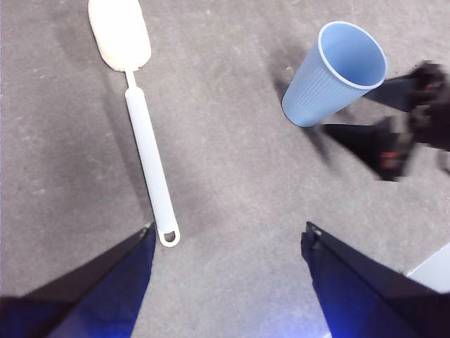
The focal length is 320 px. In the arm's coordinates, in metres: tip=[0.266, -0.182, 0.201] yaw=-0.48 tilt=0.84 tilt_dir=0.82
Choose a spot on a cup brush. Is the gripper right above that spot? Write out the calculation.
Cup brush: at (146, 151)
Where the gripper would land: (172, 282)
Gap right in the image ~ -0.037 m
Gap up in the image ~ 0.124 m
Image right, in the arm's axes = (cos(yaw), sin(yaw)) = (cos(-0.48), sin(-0.48)) = (0.887, -0.462)
Image up, in the arm's axes = (-sin(yaw), cos(yaw)) = (0.462, 0.887)
Move = gap right * image right + gap up * image up = -0.037 * (0.887, -0.462) + 0.124 * (0.462, 0.887) = (0.024, 0.127) m
Target = tip + move = (0.266, -0.182) + (0.024, 0.127) = (0.290, -0.055) m
Distance to move = sqrt(0.024**2 + 0.127**2) = 0.129 m
Lined up (within 0.02 m)? 0.129 >= 0.02, so no
